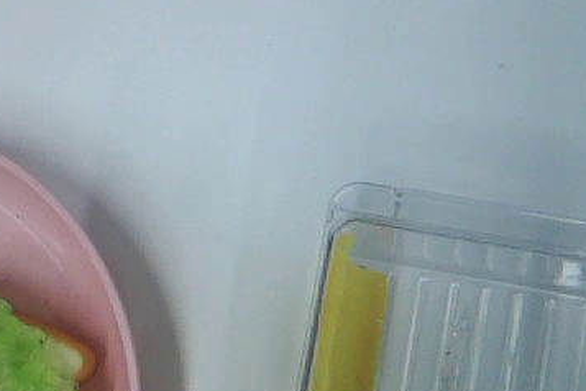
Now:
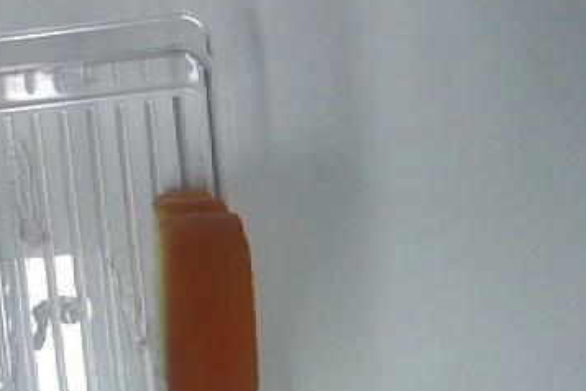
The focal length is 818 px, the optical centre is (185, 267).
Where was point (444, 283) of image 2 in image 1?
out of view
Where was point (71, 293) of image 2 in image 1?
out of view
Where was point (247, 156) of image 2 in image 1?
out of view
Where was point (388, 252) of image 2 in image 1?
out of view
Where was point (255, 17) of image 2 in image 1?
out of view
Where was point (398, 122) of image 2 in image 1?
out of view
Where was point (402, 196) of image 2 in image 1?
out of view
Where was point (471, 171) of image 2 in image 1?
out of view
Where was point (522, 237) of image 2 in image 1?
out of view
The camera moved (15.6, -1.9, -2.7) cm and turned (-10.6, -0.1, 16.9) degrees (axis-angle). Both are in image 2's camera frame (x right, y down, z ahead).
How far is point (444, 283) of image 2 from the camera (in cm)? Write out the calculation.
In image 1: out of view, so can't triangulate
Estimated depth: about 30.6 cm
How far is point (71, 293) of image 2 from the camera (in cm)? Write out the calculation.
In image 1: out of view, so can't triangulate
Estimated depth: about 32.2 cm
